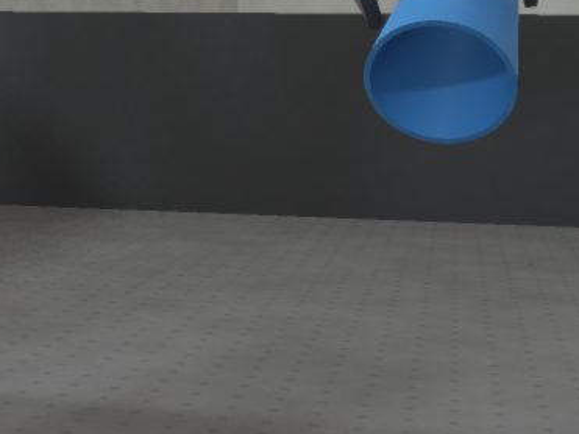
- Which object, the cup at (447, 63) or the point at (540, 150), has more distance to the camera?
- the point at (540, 150)
- distance camera the point at (448, 433)
- ~22.3 inches
- Compared with the point at (487, 261), is the point at (191, 211) farther from the camera? (yes/no)
- yes
- Nearer to camera: the point at (529, 21), or the point at (267, 255)?
- the point at (267, 255)
- The cup at (447, 63) is how far from the point at (467, 238)?
- ~22.6 inches
- Find the distance between the point at (467, 238) and the camera.
- ~48.7 inches
